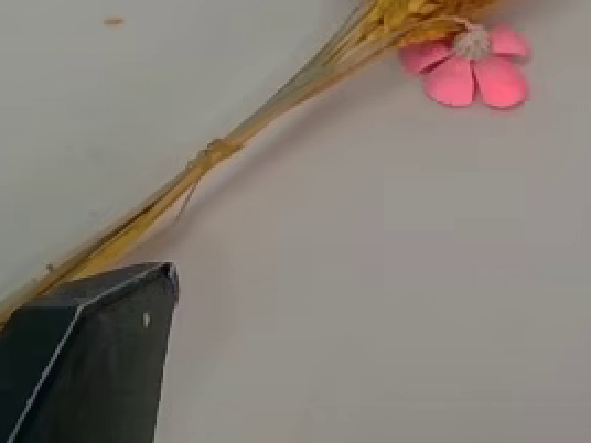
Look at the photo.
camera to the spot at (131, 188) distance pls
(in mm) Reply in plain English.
The depth of the spot at (131, 188) is 267 mm.
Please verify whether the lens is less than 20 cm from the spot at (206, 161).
Nope
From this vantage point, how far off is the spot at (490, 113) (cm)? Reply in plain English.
From the viewpoint of this photo, the spot at (490, 113) is 30.2 cm away.
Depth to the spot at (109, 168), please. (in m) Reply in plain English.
The z-distance from the camera to the spot at (109, 168) is 0.271 m.
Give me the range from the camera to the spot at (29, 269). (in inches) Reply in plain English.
The spot at (29, 269) has a depth from the camera of 9.8 in.
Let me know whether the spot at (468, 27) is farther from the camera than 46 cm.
Nope
